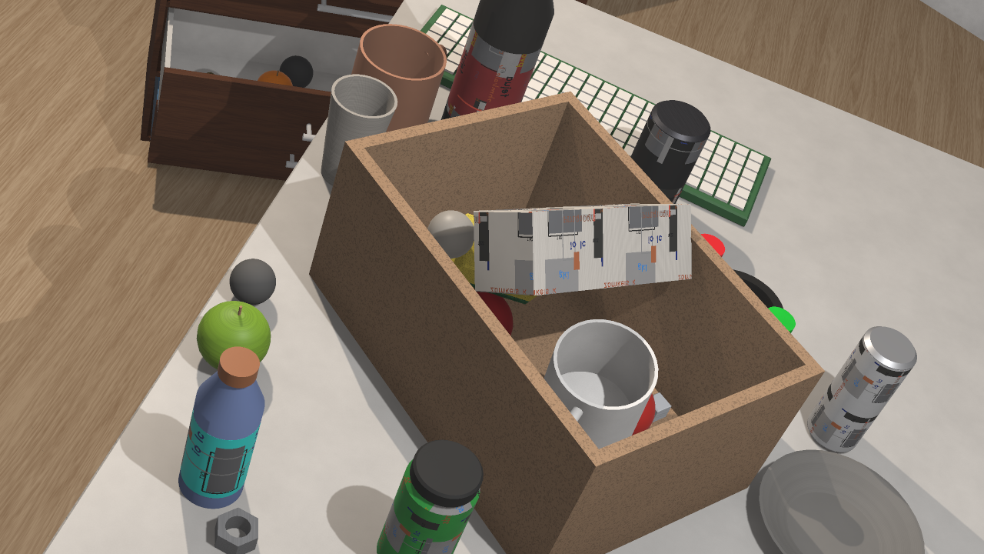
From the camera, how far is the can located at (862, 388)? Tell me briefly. Looks like 1.36 meters.
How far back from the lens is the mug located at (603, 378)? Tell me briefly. 1.32 meters from the camera.
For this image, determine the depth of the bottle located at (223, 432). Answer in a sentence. I'd estimate 1.11 meters.
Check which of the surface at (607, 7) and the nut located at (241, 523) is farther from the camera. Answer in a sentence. That would be the surface at (607, 7).
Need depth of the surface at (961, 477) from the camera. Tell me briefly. 1.45 meters, roughly.
